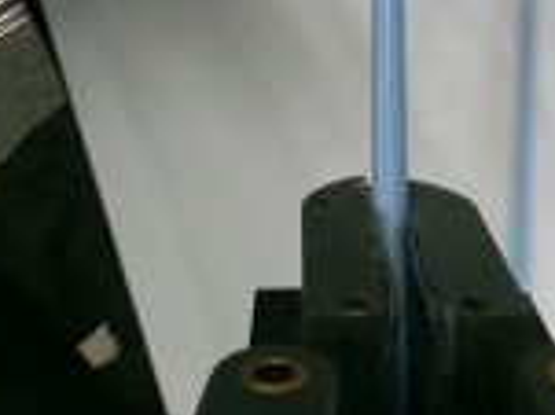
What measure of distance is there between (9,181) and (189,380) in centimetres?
22.8

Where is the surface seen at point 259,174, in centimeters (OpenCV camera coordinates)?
(-0.5, -1.0, 25.3)

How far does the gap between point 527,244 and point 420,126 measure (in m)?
0.050

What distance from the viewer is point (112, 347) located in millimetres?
353

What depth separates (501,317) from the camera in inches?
2.78

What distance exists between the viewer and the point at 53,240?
0.386 meters

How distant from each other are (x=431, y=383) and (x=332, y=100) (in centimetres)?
18.9

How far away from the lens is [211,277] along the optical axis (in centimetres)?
24.1

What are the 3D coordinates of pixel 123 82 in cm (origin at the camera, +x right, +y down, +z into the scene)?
(-5.6, -4.5, 29.3)

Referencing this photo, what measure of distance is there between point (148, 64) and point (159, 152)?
4.0cm

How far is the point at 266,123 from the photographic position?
261mm

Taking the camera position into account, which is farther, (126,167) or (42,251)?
(42,251)

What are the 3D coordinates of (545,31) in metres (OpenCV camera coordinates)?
(0.082, -0.054, 0.239)

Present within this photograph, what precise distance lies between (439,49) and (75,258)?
0.207 metres

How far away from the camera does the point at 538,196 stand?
0.216 meters

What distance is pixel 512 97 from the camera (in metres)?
0.233

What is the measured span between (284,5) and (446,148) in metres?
0.087

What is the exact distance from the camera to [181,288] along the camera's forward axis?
0.798 feet

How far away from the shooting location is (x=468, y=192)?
0.734ft
